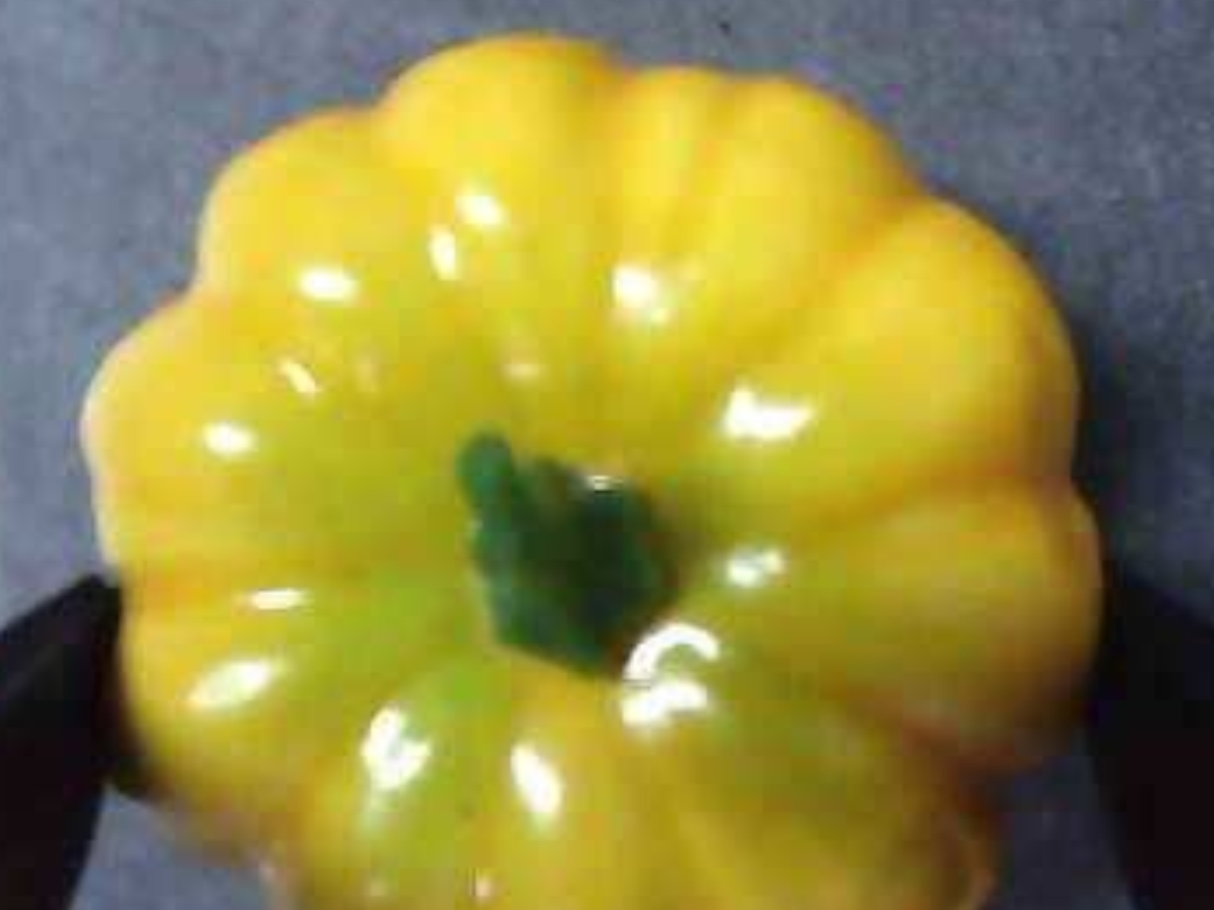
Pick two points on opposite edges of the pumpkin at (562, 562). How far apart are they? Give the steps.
Real size: about 6.5 cm
Endpoints: (128, 622), (1071, 492)
Size in pixels = sqrt((1071 - 128)^2 + (622 - 492)^2) = 952 px
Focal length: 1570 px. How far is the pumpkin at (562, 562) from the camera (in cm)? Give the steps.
Depth = focal length * real size / size in pixels = 1570 * 6.5 / 952 = 10.7 cm
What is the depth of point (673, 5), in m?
0.165
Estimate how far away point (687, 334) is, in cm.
10.5
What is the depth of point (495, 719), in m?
0.102
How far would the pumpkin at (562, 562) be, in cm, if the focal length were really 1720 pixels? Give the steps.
Depth = focal length * real size / size in pixels = 1720 * 6.5 / 952 = 11.7 cm
